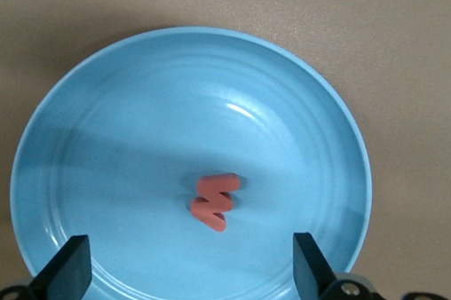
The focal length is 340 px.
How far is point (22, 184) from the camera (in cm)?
18.1
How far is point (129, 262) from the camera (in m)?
0.210
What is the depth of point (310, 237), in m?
0.140
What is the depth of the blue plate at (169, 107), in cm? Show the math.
Actual span ≈ 19.0 cm
Opposite edges: (12, 176), (370, 176)
Span in pixels = 370 - 12 = 358 px
Distance from the camera = focal length · actual span / span in pixels = 340 · 19.0 / 358 = 18.0 cm
